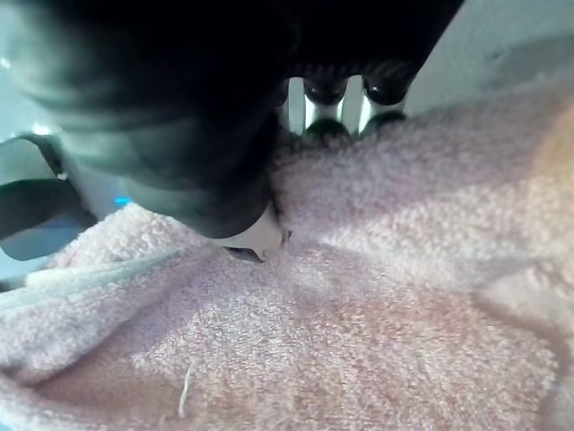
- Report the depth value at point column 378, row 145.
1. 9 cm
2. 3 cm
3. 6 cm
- 1.
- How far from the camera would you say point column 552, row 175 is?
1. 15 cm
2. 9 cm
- 2.
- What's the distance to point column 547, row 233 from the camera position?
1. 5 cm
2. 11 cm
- 2.
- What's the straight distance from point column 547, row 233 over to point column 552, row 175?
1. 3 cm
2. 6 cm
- 1.
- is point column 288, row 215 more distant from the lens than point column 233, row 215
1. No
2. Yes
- 2.
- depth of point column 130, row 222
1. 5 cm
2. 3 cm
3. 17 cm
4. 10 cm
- 4.
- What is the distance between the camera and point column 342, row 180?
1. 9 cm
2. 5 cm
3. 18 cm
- 1.
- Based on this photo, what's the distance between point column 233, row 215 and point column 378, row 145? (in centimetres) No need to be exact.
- 5 cm
